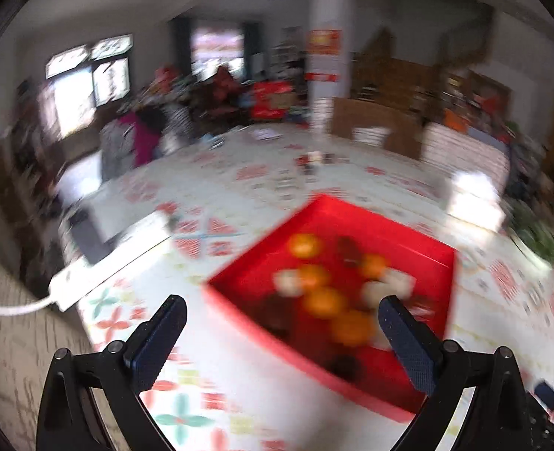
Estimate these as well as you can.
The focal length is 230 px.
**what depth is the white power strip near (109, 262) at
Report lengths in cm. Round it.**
25 cm

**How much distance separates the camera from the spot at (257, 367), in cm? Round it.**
18 cm

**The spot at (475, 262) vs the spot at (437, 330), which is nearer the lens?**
the spot at (437, 330)

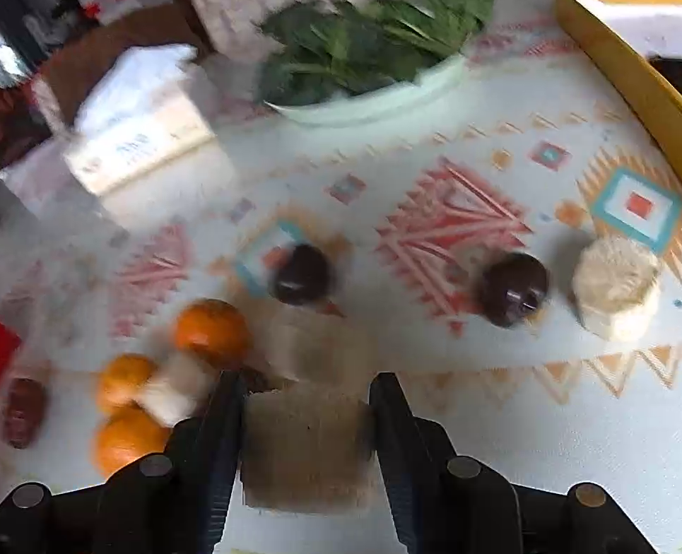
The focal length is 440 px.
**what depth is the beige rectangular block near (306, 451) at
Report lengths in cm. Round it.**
10 cm

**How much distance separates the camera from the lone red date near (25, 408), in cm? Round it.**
19 cm

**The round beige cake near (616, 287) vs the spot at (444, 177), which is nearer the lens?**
the round beige cake near (616, 287)

